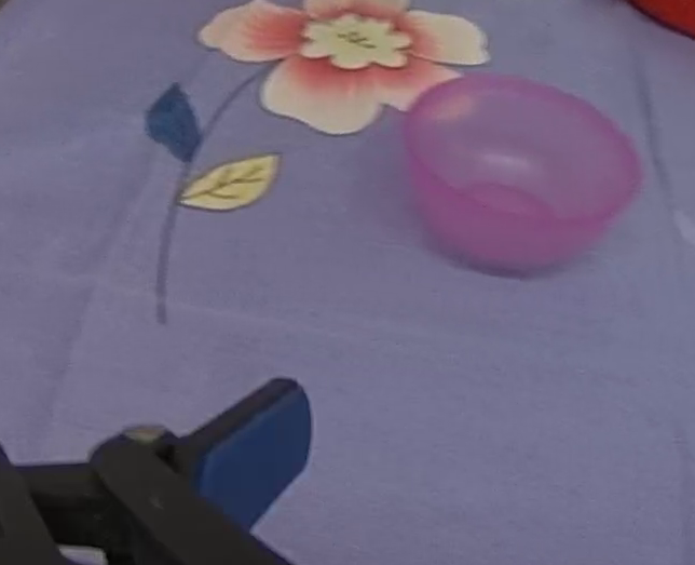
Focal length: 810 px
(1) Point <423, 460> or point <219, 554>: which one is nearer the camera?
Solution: point <219, 554>
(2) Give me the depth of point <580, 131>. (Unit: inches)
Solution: 13.6 in
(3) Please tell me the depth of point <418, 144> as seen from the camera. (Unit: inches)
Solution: 12.4 in
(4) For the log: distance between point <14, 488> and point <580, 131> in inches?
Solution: 12.1 in
